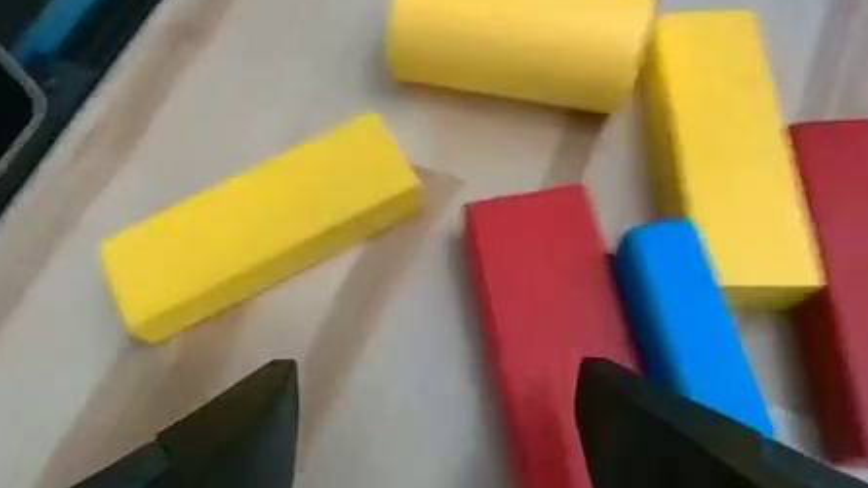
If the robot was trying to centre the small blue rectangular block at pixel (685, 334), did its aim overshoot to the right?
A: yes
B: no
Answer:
B
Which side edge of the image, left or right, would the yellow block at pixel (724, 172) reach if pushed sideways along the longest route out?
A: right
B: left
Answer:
B
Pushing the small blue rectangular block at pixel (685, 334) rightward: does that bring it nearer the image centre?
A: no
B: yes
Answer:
A
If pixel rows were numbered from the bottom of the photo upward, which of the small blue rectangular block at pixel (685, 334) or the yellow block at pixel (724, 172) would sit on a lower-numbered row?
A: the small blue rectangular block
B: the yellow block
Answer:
A
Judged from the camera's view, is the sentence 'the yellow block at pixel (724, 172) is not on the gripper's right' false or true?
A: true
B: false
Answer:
B
